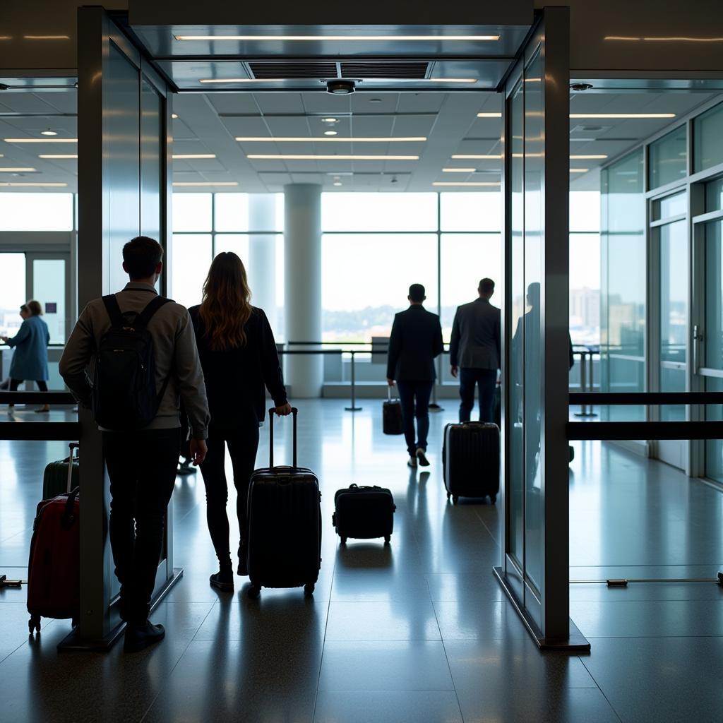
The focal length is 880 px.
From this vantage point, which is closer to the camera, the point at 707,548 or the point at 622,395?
the point at 622,395

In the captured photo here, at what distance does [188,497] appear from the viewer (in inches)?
288

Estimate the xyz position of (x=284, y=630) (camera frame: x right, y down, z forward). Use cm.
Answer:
(-36, 125, 409)

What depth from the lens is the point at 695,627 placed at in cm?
416

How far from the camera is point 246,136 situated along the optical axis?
11.2 metres

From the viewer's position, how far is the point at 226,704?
3.28 meters

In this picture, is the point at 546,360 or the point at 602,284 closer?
the point at 546,360

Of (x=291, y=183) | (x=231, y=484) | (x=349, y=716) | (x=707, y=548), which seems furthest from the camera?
(x=291, y=183)

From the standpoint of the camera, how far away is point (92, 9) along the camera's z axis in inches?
152

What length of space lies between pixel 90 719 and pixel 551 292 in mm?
2498

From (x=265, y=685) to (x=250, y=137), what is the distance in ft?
29.2

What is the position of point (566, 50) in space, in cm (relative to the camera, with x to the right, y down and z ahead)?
(89, -136, 382)

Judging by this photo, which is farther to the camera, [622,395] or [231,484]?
[231,484]

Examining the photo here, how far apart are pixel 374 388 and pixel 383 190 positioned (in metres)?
3.75

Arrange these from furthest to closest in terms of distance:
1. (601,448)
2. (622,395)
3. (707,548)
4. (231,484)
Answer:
(601,448) > (231,484) > (707,548) > (622,395)

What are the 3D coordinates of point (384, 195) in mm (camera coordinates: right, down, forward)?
(464, -3360, 17688)

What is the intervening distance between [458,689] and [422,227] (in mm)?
14897

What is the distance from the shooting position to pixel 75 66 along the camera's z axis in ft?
13.9

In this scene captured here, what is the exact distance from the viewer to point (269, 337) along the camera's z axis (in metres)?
4.70

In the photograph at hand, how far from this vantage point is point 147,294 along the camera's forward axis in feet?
12.6

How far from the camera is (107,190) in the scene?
3900 mm

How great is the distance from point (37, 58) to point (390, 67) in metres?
1.75

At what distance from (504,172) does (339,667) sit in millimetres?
2819
